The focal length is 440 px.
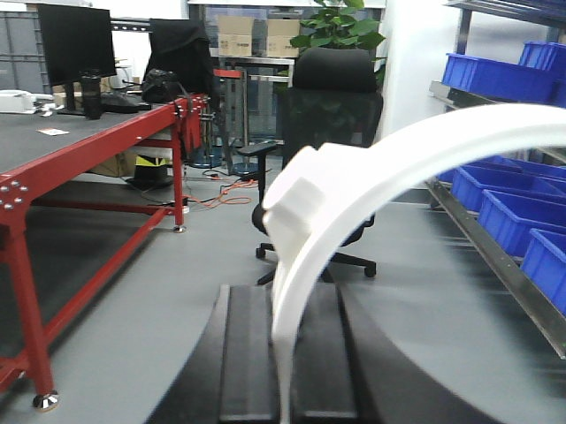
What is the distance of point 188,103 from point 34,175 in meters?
1.397

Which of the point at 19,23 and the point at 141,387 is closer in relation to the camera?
the point at 141,387

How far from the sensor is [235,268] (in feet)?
7.425

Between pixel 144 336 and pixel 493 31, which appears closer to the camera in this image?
pixel 144 336

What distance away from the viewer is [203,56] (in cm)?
259.1

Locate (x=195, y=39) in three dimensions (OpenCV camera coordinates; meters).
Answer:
(-0.515, -0.916, 2.519)

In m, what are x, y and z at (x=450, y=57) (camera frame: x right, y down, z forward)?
(0.908, -0.775, 2.420)

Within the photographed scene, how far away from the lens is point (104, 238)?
98.54 inches

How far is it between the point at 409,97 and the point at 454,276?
125.5 centimetres

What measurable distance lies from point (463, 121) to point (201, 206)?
3.007m

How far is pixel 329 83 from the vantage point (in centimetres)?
208.7

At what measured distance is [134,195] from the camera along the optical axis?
3136mm

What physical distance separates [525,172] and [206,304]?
1.911 metres

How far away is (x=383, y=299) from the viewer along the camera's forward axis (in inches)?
80.58

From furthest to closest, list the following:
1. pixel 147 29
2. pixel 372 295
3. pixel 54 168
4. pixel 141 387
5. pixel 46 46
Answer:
pixel 147 29 → pixel 372 295 → pixel 46 46 → pixel 141 387 → pixel 54 168

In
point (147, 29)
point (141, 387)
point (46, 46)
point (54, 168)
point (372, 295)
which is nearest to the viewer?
point (54, 168)

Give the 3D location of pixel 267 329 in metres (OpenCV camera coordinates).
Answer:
(-0.003, 0.026, 0.088)

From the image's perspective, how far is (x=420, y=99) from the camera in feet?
9.557

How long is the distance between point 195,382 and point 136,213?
2929 millimetres

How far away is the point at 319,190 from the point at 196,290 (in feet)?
6.763

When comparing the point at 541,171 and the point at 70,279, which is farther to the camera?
the point at 541,171

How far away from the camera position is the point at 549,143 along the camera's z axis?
0.277ft

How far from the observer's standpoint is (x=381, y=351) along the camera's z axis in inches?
3.18
